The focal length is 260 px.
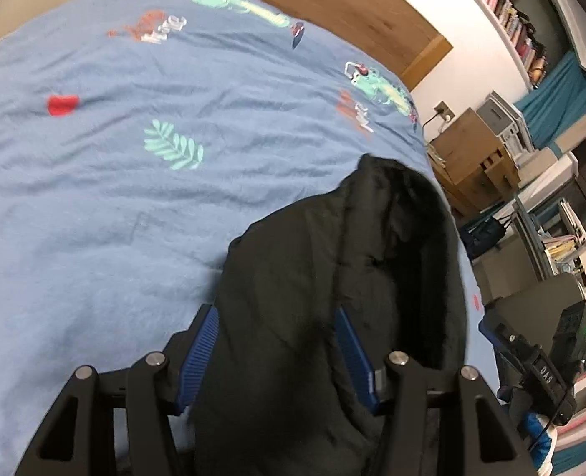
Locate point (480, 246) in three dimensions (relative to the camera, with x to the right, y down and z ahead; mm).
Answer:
(1216, 49, 1339)

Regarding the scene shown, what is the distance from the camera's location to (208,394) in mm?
114

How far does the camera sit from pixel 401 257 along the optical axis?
0.881 ft

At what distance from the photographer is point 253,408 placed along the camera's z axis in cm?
11.1

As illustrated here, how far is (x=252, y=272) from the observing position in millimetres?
146

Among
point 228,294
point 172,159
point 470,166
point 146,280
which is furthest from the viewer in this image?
point 470,166

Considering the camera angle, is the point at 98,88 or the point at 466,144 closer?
the point at 98,88

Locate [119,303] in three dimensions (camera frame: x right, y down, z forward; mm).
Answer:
(-124, 47, 150)

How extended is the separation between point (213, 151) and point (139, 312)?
19.7cm

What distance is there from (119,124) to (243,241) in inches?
8.45

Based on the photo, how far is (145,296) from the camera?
0.164 m

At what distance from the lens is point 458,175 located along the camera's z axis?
4.211ft

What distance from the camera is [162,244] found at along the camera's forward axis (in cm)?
19.2

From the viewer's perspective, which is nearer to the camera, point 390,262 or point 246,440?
point 246,440

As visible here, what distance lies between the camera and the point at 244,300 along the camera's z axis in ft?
0.453

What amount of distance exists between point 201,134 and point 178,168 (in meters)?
0.070

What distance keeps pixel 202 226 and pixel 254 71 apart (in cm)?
38.9

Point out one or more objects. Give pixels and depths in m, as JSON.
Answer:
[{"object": "jacket", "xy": [322, 294], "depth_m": 0.146}, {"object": "bed", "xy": [92, 211], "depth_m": 0.166}]
